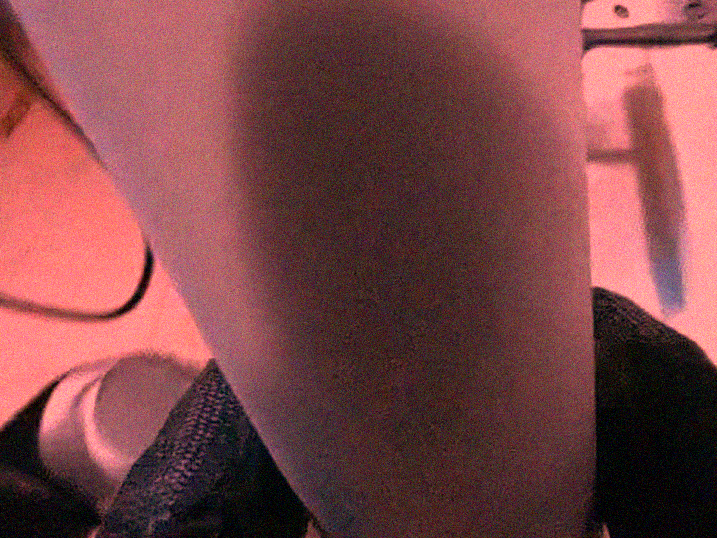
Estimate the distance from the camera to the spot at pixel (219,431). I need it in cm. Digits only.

7.3

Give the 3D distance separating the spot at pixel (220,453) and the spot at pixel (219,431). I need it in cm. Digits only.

0.3

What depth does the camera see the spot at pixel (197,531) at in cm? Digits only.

6.5

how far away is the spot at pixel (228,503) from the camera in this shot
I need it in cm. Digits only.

6.8

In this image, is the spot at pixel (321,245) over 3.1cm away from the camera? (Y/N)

Y

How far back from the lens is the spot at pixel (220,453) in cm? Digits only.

7.1

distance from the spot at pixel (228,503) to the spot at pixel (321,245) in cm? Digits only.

3.3

